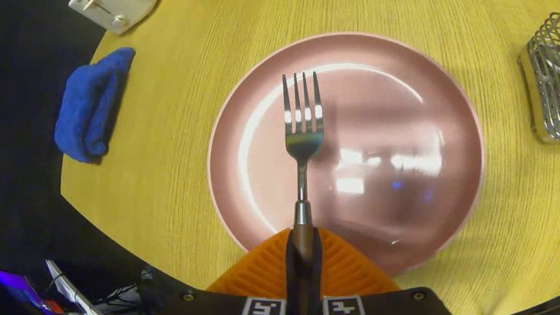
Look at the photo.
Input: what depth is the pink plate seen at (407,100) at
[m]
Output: About 0.161 meters.
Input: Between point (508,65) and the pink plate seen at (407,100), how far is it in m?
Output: Best guess: 0.118 meters.
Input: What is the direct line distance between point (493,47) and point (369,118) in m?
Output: Just about 0.152 meters.
